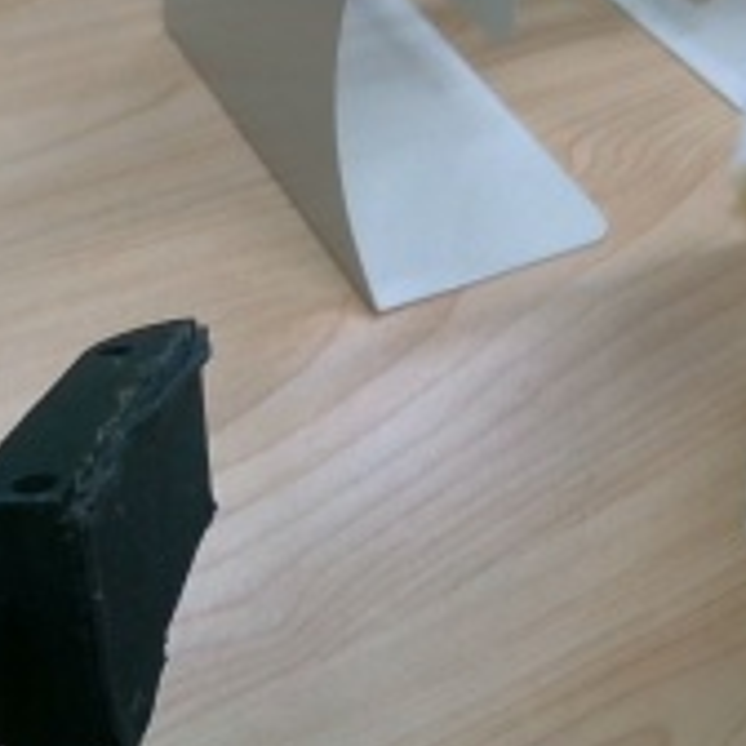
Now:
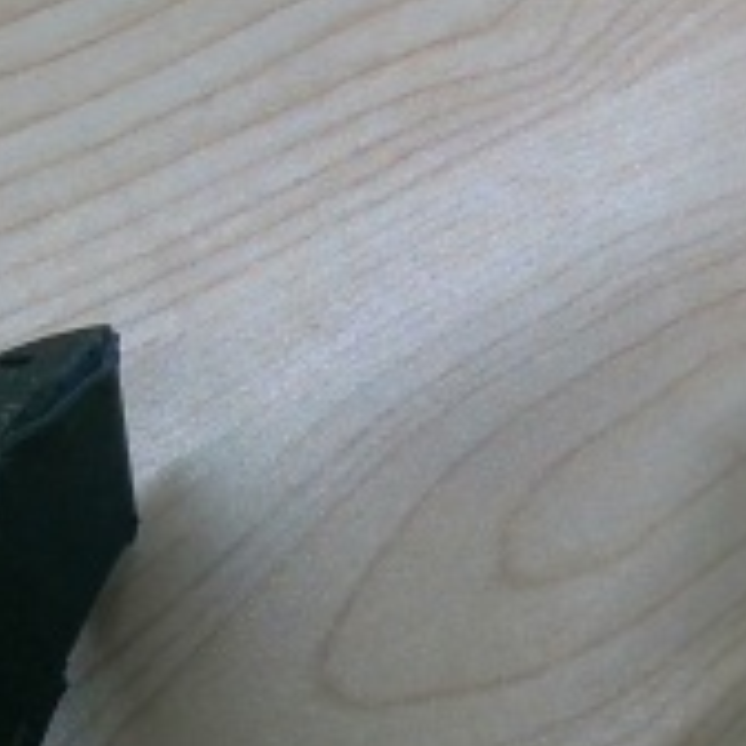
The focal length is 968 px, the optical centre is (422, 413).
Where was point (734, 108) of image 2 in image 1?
[395, 678]
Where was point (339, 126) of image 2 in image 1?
hidden
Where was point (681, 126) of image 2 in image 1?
[357, 690]
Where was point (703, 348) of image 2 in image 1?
out of view
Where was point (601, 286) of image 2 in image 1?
out of view
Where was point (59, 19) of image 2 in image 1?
out of view
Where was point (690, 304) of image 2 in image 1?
out of view
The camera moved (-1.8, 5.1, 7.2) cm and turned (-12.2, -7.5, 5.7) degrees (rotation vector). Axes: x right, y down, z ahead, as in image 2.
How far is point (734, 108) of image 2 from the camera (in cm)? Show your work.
Match in image 1: (395, 678)
Lens distortion: small
With the camera's turn undone = (395, 678) rotated by (12.2, 7.5, -5.7) degrees = (537, 462)
Disparity in y = 462 - 108 = 354 px
Pixels from centre = 462 - 413 = 49 px
Depth = (focal length * move down - pixels from centre * move ahead) / disparity = (968 * 5.1 - 49 * 7.2) / 354 = (4936.8 - 352.8) / 354 = 4584 / 354 = 12.9 cm
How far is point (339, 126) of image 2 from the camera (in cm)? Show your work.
Match in image 1: hidden, so can't triangulate
Depth ≈ 12.6 cm
